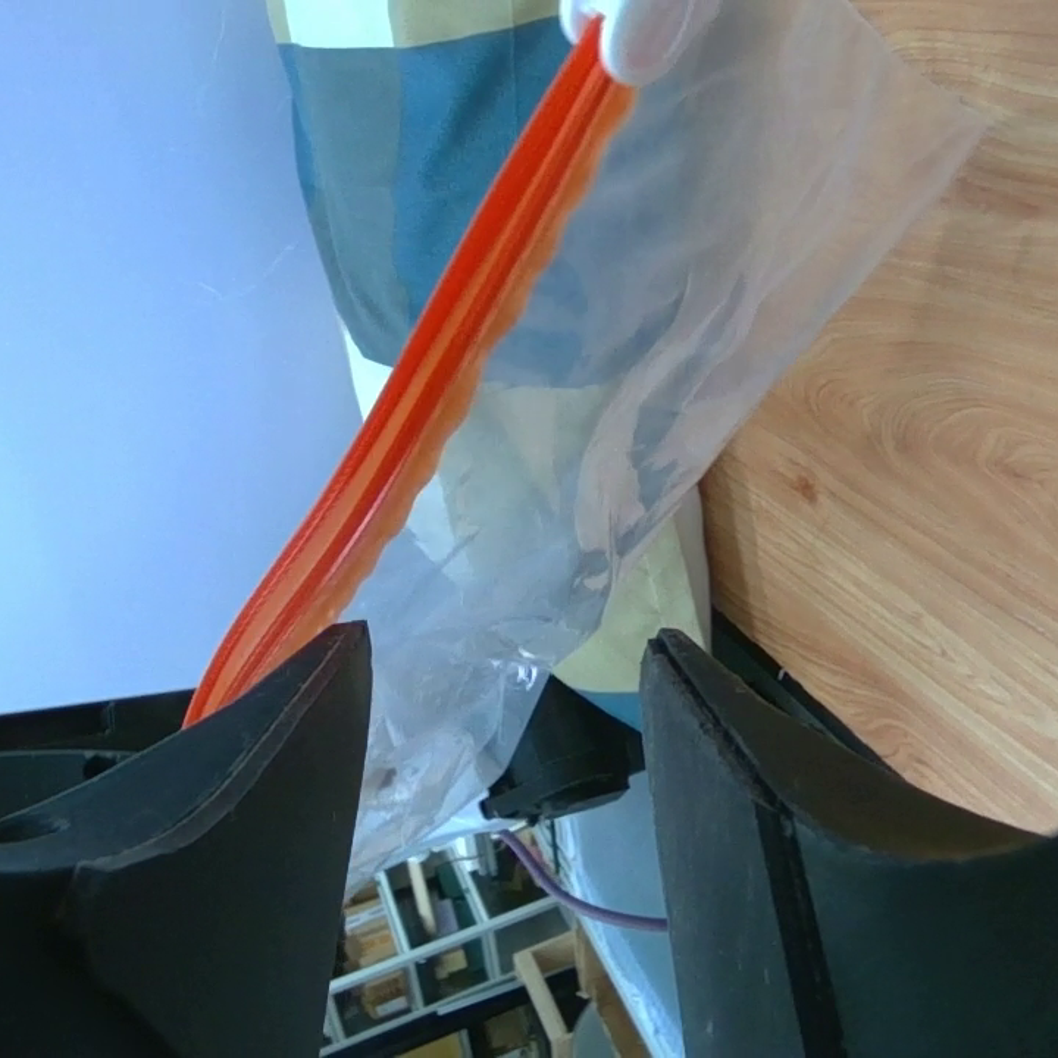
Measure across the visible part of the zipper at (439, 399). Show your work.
Real span ≈ 1.2 cm
Edges: (392, 372), (466, 415)
Apparent span = √((466 - 392)² + (415 - 372)²) = 86 px
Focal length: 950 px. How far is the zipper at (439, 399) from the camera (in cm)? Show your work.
Depth = focal length × real span / apparent span = 950 × 1.2 / 86 = 13.3 cm
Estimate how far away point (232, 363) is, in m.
0.733
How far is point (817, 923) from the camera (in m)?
0.061
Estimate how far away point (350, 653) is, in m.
0.128
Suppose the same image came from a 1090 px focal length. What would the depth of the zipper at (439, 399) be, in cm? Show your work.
Depth = focal length × real span / apparent span = 1090 × 1.2 / 86 = 15.2 cm
